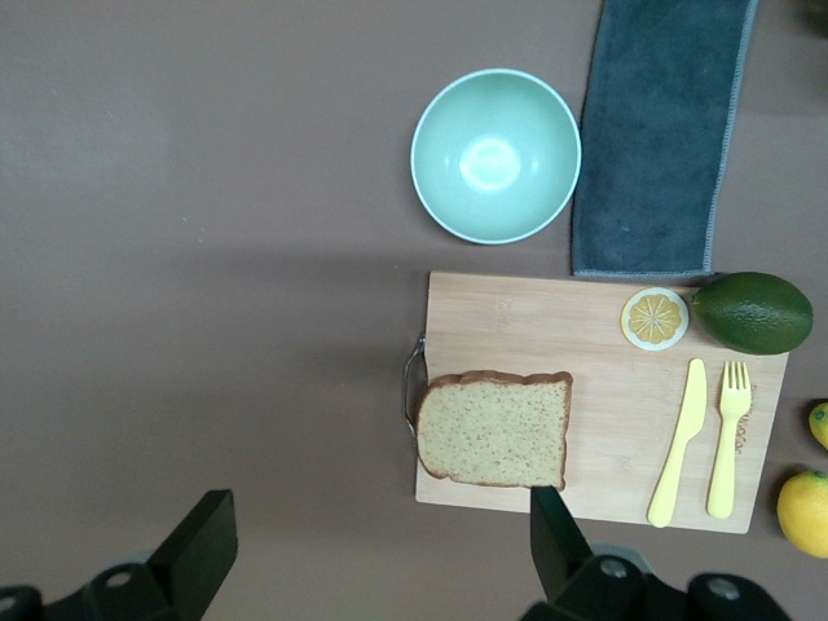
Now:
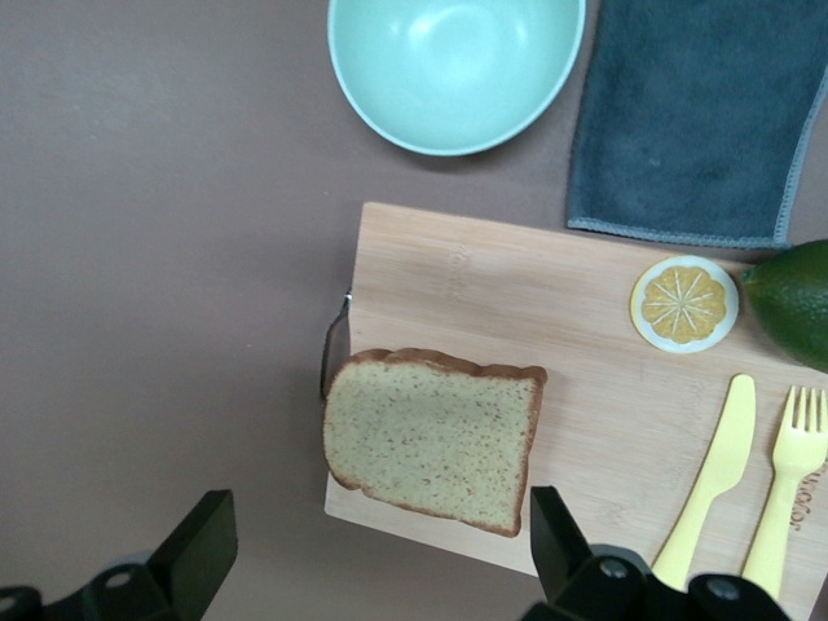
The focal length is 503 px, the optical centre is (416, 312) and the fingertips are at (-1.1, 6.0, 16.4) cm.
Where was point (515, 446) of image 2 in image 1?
[556, 428]
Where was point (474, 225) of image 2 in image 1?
[511, 281]
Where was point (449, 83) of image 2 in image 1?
[486, 194]
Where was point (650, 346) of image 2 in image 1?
[636, 348]
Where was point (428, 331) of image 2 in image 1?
[485, 357]
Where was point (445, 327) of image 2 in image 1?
[497, 353]
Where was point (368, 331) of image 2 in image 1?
[440, 363]
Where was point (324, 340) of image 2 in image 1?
[404, 373]
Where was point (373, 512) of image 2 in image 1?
[455, 494]
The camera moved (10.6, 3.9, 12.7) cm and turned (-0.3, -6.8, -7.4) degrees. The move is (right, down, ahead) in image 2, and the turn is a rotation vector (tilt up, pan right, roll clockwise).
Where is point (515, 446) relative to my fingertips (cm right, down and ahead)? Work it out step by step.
Match in image 1: (556, 428)
Lens distortion: small
With the camera's turn undone = (556, 428) rotated by (0.3, 6.8, 7.4) degrees = (606, 451)
Disparity in x = 606 - 515 = 91 px
Pixels from centre = 606 - 416 = 190 px
Depth = (focal length * move right - pixels from centre * move ahead) / disparity = (503 * 10.6 - 190 * 12.7) / 91 = (5331.8 - 2413) / 91 = 2918.8 / 91 = 32.1 cm
Right of the camera = (x - centre x) * depth / focal length = (515 - 416) * 32.1 / 503 = 6.3 cm
Down from the camera = (y - centre y) * depth / focal length = (446 - 312) * 32.1 / 503 = 8.6 cm
From the fingertips = (right, down, depth) - fingertips = (6.3, 8.6, 32.1) - (-1.1, 6.0, 16.4) = (7.4, 2.6, 15.7) cm
Between the fingers? no
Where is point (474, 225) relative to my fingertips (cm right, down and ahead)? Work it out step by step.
Match in image 1: (511, 281)
Lens distortion: small
With the camera's turn undone = (511, 281) rotated by (0.3, 6.8, 7.4) degrees = (578, 294)
Disparity in x = 578 - 474 = 104 px
Pixels from centre = 578 - 416 = 162 px
Depth = (focal length * move right - pixels from centre * move ahead) / disparity = (503 * 10.6 - 162 * 12.7) / 104 = (5331.8 - 2057.4) / 104 = 3274.4 / 104 = 31.5 cm
Right of the camera = (x - centre x) * depth / focal length = (474 - 416) * 31.5 / 503 = 3.6 cm
Down from the camera = (y - centre y) * depth / focal length = (225 - 312) * 31.5 / 503 = -5.4 cm
From the fingertips = (right, down, depth) - fingertips = (3.6, -5.4, 31.5) - (-1.1, 6.0, 16.4) = (4.7, -11.4, 15.1) cm
Between the fingers? no
